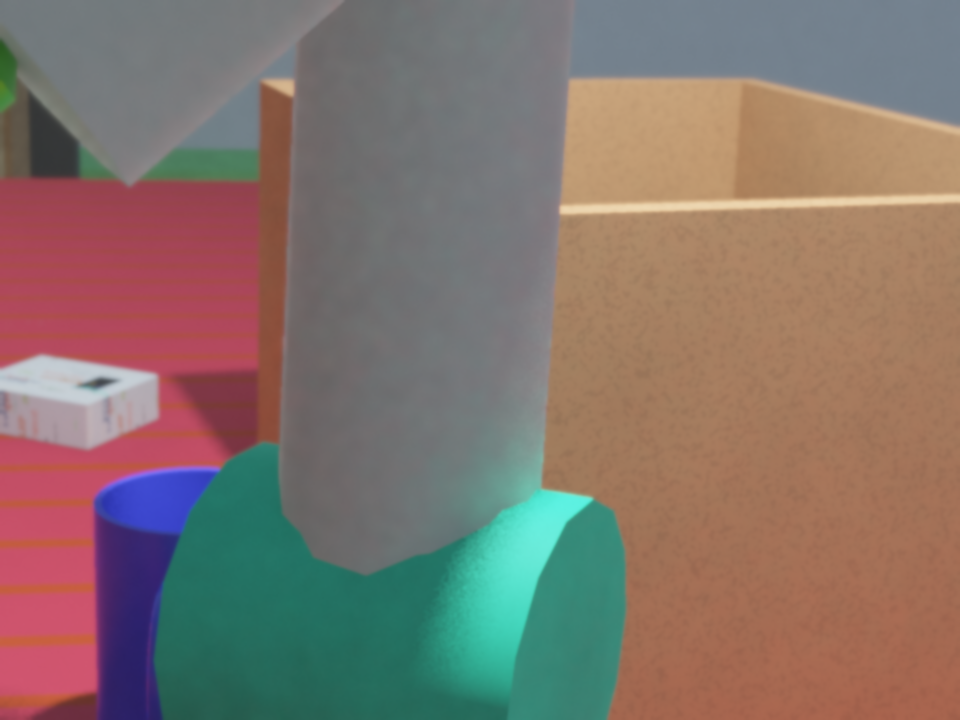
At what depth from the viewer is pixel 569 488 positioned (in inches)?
25.49

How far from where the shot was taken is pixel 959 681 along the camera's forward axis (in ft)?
2.404

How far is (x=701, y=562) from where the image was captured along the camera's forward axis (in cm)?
67.5

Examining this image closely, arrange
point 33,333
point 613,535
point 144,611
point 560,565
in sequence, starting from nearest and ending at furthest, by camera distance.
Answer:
point 560,565, point 613,535, point 144,611, point 33,333

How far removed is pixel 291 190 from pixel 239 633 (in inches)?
5.00

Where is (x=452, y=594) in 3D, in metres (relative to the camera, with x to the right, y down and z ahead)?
(-0.008, 0.064, 0.494)

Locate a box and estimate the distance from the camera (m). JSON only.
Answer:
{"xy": [74, 402], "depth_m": 1.046}

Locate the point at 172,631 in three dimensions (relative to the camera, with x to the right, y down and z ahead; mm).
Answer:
(-89, 78, 521)

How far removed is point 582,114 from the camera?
1.032 m

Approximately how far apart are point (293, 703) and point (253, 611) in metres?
0.028

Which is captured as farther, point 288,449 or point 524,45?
point 288,449

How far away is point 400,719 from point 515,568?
5.2 cm

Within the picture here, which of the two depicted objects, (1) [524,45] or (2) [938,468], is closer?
(1) [524,45]

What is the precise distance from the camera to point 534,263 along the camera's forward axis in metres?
0.503

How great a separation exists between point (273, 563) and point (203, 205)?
1.345 m

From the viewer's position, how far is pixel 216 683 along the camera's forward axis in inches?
20.34

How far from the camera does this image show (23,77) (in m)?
0.217

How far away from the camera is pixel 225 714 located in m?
0.521
